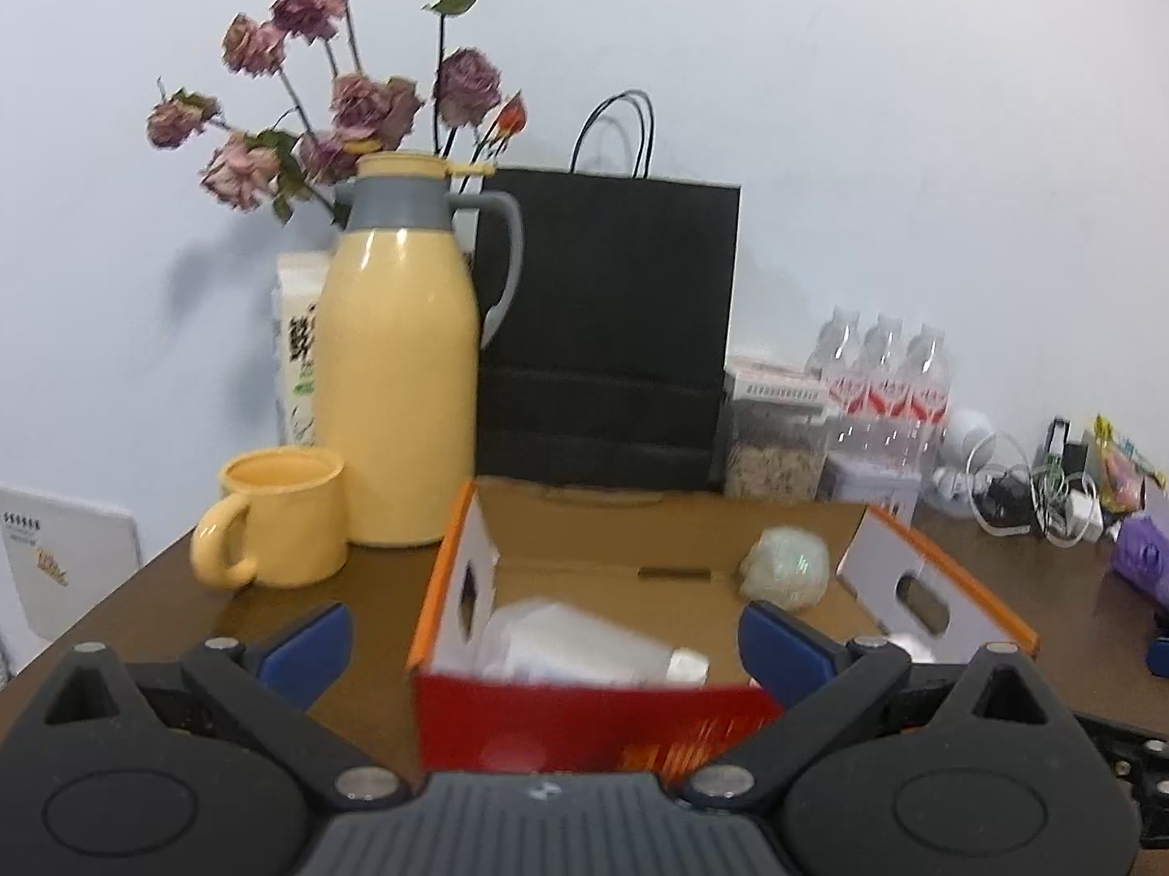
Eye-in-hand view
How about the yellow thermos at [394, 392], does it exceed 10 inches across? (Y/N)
N
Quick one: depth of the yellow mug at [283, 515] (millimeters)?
385 millimeters
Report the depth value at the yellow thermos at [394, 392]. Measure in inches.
18 inches
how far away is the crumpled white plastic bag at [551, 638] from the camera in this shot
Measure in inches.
11 inches
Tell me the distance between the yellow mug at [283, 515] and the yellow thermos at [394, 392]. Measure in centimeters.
13 centimeters
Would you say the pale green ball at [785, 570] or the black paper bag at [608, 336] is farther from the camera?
the black paper bag
